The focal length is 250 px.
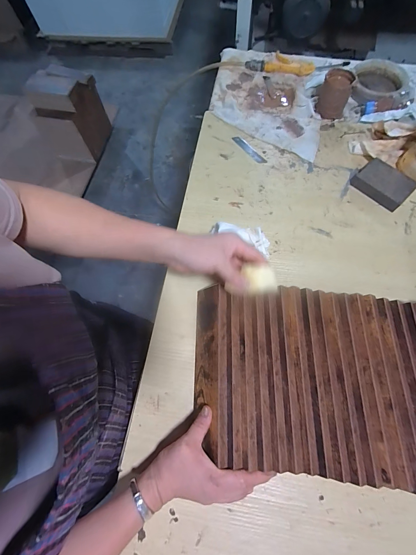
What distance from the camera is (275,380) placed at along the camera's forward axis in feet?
1.176

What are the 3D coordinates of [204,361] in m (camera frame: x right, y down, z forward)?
(-0.006, 0.129, 0.393)

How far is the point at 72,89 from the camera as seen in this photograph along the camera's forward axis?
127.5cm

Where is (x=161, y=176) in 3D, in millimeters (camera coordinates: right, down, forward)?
(-315, -688, 1734)

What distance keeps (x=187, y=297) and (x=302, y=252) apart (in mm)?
232

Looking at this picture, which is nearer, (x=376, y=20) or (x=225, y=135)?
(x=225, y=135)

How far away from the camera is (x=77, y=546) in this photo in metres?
0.278

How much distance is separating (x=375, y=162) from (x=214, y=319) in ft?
1.543

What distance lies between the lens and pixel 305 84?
0.644 metres

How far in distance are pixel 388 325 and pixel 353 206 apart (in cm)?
25.1

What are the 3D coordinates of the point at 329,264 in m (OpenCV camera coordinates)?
(0.226, -0.023, 0.472)

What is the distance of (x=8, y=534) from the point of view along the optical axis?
16.4cm

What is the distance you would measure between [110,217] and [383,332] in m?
0.420

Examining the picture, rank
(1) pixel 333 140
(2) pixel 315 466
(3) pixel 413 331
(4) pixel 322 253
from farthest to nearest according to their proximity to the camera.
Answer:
(1) pixel 333 140 > (4) pixel 322 253 > (3) pixel 413 331 > (2) pixel 315 466

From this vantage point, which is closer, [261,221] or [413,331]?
[413,331]

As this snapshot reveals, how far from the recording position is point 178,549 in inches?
13.46

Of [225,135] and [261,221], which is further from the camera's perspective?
[225,135]

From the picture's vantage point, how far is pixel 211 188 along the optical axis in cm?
53.9

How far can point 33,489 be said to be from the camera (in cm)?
18.4

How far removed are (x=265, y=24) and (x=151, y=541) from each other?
1.734 meters

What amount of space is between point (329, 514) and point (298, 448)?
0.384 feet

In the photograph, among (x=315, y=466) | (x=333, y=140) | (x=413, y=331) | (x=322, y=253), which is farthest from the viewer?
(x=333, y=140)

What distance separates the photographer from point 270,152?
56.2 cm
